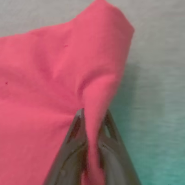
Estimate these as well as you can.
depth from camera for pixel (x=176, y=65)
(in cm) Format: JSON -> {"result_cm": 11.6}
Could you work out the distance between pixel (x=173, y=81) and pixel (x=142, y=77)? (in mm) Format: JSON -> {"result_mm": 18}
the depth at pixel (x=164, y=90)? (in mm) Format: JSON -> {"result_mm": 112}
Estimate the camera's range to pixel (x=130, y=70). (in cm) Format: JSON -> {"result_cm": 12.5}
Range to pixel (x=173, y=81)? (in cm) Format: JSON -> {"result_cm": 11.2}
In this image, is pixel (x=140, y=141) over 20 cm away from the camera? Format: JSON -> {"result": false}
